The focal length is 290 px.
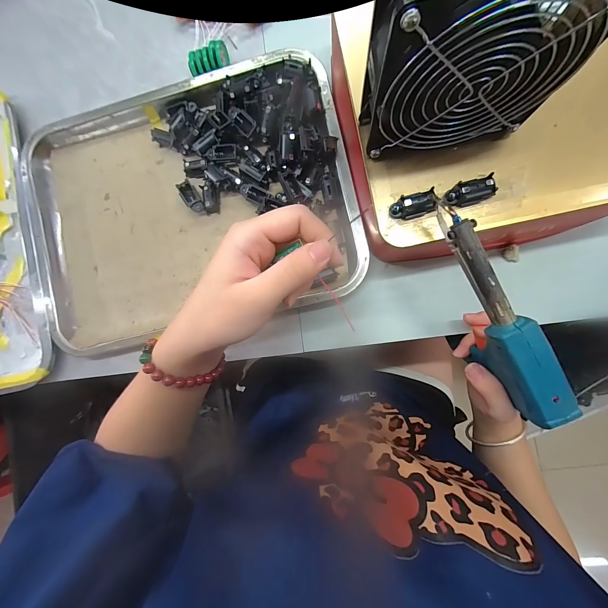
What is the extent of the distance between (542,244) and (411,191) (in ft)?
0.489

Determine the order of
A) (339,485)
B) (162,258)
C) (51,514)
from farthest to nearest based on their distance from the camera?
(162,258), (51,514), (339,485)

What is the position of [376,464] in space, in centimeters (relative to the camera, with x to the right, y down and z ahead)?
(5.1, 11.3, 20.4)

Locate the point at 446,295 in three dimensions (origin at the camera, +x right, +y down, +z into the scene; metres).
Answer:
(0.139, -0.008, 0.280)

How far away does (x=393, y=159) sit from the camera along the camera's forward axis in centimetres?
24.1

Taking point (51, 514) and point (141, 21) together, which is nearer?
point (51, 514)

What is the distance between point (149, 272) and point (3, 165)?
0.741 feet

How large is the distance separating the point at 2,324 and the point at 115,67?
13.17 inches

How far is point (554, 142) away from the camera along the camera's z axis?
228mm

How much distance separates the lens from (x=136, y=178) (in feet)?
1.088

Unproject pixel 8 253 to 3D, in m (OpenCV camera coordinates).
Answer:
(-0.355, -0.061, 0.345)

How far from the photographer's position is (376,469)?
0.200 metres

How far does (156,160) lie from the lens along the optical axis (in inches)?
13.01

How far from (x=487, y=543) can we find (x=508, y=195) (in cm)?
23.9

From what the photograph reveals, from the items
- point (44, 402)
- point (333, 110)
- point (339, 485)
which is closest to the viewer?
point (339, 485)

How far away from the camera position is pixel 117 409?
255 mm

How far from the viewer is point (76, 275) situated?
0.329 meters

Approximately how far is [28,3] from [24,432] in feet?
2.458

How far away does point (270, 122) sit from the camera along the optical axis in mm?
284

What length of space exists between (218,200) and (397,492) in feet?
1.009

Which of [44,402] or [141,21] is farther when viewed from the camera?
[44,402]

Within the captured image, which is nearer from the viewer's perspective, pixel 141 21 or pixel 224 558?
pixel 224 558

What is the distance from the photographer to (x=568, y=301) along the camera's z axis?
0.283 meters
